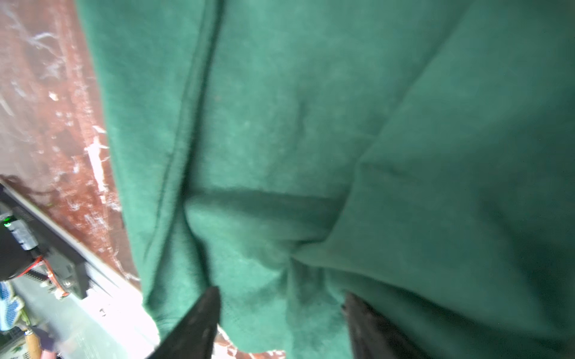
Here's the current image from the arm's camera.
Operator: camera to the spot at pixel (122, 157) distance pls
Answer in metres. Reply in plain English.
Robot: Somewhere near 0.093m.
Operator: I need to know which of the spot at pixel (126, 294) and the spot at pixel (370, 97) is farther from the camera. Reply in plain English.
Robot: I'd go with the spot at pixel (126, 294).
Operator: Could you figure out which of the spot at pixel (381, 123) and the spot at pixel (213, 144) is farther away? Reply in plain English.
Robot: Farther: the spot at pixel (213, 144)
Operator: What's the range from the camera to the spot at pixel (51, 147), in metres? Reply in plain English.
Robot: 0.171m, roughly.
Operator: Tell me the distance between the camera and the spot at pixel (455, 182). Answer in metres. Reply in plain English.
Robot: That's 0.063m.
